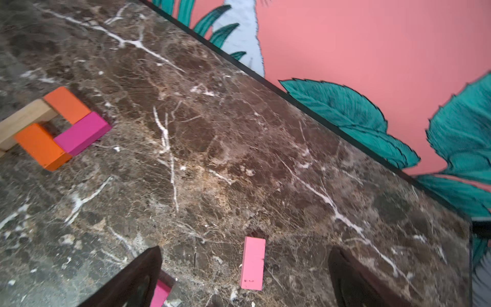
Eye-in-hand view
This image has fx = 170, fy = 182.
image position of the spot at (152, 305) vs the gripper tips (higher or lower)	lower
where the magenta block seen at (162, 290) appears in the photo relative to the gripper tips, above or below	below
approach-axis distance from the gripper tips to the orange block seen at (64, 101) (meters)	0.195
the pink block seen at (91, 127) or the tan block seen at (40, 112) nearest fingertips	pink block
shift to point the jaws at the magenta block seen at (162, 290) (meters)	0.100 to the left, 0.142 down
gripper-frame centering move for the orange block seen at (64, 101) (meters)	0.266 to the left, 0.044 up
